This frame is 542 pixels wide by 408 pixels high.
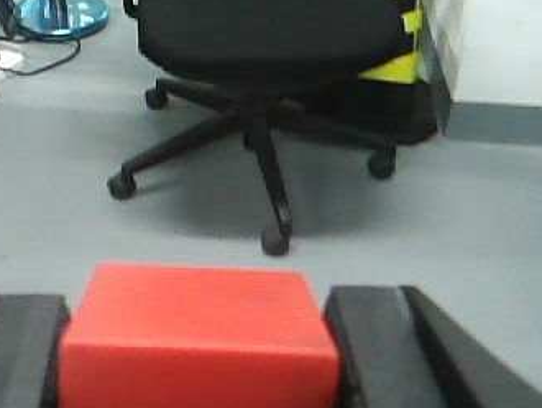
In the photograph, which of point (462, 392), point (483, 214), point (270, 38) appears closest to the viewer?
point (462, 392)

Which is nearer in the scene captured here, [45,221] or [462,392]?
[462,392]

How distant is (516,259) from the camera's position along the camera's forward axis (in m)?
1.64

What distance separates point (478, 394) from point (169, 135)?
6.088 ft

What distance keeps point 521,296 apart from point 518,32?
0.61 metres

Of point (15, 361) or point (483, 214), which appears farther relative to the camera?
point (483, 214)

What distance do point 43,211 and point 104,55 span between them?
0.71 meters

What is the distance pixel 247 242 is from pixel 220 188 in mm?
183

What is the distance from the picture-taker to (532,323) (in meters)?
1.51

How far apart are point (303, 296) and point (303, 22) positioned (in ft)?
4.46

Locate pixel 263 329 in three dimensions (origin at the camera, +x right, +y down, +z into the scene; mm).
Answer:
(-1, 15, 98)

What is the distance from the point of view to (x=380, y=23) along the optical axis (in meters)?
1.42

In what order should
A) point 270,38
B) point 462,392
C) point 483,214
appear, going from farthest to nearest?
point 483,214 → point 270,38 → point 462,392

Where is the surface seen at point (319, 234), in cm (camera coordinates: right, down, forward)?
(9.6, 6.0, 166.2)

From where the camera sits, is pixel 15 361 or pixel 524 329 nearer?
pixel 15 361

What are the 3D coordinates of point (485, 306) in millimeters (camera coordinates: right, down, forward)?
(379, 180, 1533)

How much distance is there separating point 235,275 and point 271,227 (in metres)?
1.50

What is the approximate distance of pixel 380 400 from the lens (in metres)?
0.09

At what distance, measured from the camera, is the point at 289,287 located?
0.368 ft

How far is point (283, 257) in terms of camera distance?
160.6 centimetres

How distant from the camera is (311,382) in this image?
9.5 centimetres

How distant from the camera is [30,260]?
5.093ft

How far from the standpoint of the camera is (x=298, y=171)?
1.83 metres
